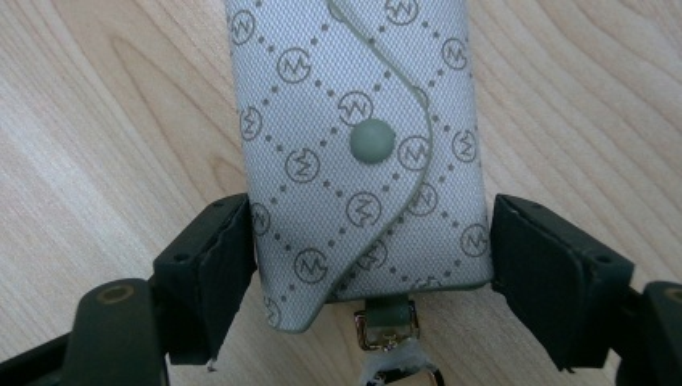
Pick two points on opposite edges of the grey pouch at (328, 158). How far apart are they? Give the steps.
Physical span ~ 5.4 cm
Edge pixels: (247, 167), (476, 142)
Apparent span = sqrt((476 - 247)**2 + (167 - 142)**2) = 230 px
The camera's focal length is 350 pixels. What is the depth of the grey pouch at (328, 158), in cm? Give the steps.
Depth = focal length * physical span / apparent span = 350 * 5.4 / 230 = 8.2 cm
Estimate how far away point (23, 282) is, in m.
0.110
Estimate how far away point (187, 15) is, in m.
0.108
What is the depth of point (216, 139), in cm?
10.9
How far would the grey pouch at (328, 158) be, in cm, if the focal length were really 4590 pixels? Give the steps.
Depth = focal length * physical span / apparent span = 4590 * 5.4 / 230 = 107.8 cm
